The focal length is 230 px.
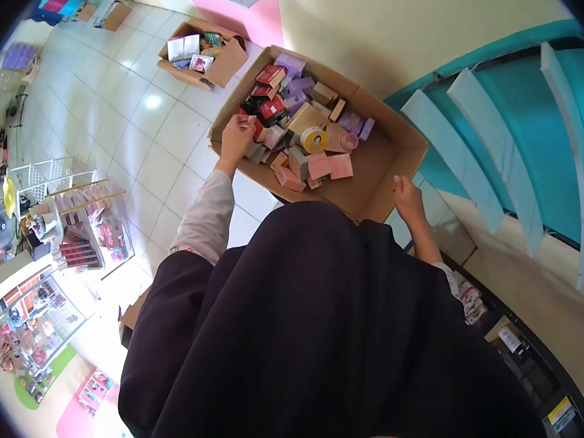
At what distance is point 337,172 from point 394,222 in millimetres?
255

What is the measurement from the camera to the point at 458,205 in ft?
3.927

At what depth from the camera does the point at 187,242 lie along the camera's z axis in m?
0.319

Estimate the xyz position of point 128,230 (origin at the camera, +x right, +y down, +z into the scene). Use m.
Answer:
(-1.126, 0.068, 1.242)

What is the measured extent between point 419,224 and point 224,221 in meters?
0.360

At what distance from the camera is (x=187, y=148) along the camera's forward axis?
118.3cm

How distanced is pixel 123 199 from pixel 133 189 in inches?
4.44

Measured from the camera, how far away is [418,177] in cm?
120.6

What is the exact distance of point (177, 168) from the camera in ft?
4.033

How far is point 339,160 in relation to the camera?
28.15 inches

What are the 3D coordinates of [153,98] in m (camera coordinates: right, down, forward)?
(-0.872, -0.768, 1.066)

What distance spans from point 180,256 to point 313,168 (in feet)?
1.777

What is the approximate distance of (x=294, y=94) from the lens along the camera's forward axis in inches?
23.09

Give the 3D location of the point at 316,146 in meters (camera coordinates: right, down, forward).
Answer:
(0.076, -0.226, 0.671)

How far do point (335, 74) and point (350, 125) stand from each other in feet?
0.659

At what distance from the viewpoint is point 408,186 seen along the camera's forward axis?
0.414 metres

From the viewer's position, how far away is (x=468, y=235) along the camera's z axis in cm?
122.6
